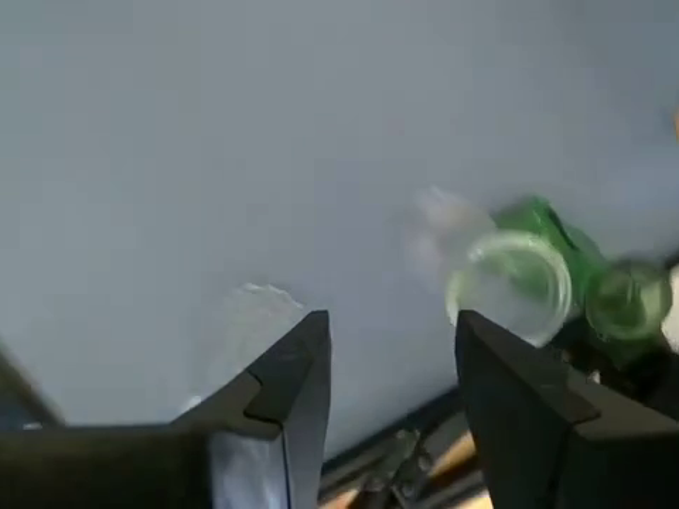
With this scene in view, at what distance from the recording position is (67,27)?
0.991ft

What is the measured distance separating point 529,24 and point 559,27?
18 millimetres

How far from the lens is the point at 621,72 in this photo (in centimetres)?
28.1

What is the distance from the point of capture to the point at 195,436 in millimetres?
37

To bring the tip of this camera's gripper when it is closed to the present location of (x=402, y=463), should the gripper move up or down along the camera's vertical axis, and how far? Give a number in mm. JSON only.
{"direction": "down", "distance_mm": 120}

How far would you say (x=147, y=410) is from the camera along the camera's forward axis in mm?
358

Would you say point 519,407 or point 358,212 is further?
point 358,212

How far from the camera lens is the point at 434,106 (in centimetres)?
29.5

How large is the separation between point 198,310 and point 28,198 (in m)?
0.140

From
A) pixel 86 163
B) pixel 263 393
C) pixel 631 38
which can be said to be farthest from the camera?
pixel 86 163

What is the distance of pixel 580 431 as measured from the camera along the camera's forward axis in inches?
2.37

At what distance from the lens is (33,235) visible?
334mm

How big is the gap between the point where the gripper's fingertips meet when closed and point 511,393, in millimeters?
33

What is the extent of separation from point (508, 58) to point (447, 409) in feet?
0.775

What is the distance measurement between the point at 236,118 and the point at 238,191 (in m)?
0.048

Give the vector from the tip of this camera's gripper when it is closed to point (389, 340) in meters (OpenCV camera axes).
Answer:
(0.021, 0.043, 0.222)

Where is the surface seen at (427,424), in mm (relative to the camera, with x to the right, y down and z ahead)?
(63, 120, 324)

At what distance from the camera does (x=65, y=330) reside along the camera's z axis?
348 millimetres

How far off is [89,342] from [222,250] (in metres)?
0.127

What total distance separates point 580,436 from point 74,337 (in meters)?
0.370

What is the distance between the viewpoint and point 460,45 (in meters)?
0.286

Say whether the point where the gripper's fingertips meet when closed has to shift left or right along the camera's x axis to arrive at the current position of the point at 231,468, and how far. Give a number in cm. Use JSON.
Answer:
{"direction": "left", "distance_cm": 2.4}

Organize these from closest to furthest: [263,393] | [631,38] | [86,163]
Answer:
[263,393]
[631,38]
[86,163]

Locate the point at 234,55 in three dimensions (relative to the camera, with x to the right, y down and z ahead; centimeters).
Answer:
(-6.7, -12.7, 29.8)

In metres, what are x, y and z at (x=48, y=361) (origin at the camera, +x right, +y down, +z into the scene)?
(-0.219, 0.081, 0.355)

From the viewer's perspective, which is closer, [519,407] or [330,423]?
[519,407]
